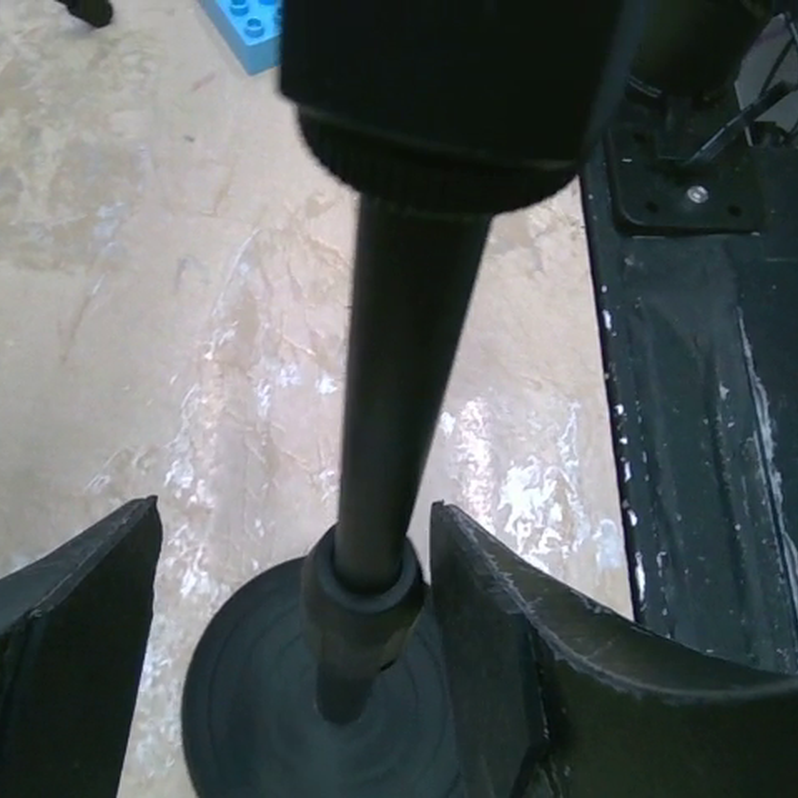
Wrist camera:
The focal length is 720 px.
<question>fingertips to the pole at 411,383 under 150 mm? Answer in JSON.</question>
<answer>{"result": true}</answer>
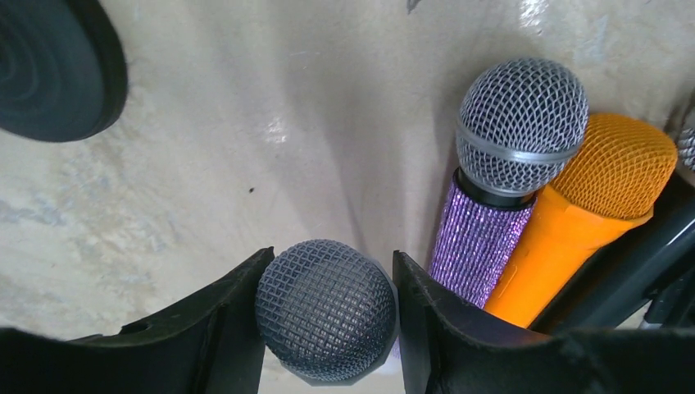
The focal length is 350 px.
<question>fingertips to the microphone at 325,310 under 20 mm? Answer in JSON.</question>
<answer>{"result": false}</answer>
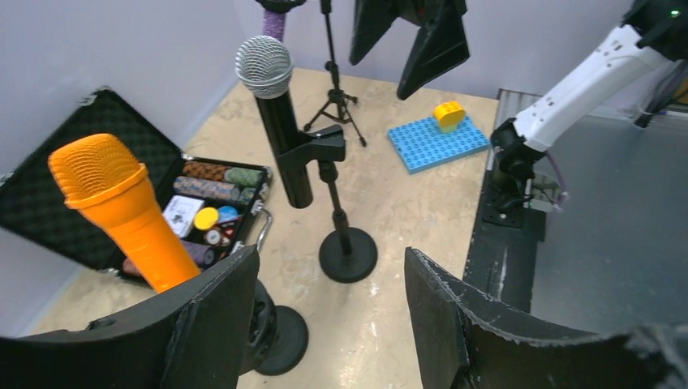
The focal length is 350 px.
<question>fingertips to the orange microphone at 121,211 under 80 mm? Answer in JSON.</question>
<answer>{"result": false}</answer>
